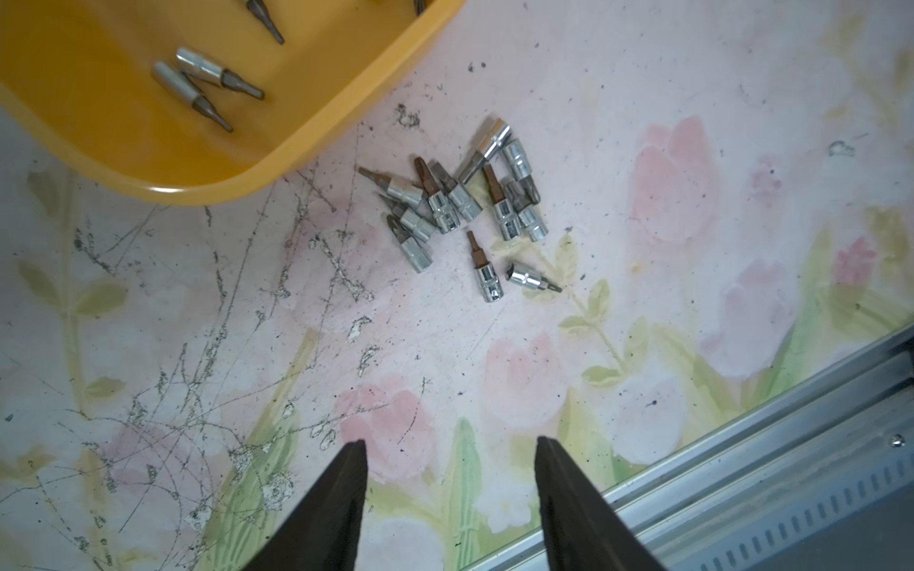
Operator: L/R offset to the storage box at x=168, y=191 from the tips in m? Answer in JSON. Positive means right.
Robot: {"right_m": -0.088}
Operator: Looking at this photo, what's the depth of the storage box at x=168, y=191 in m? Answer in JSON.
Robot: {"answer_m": 0.099}
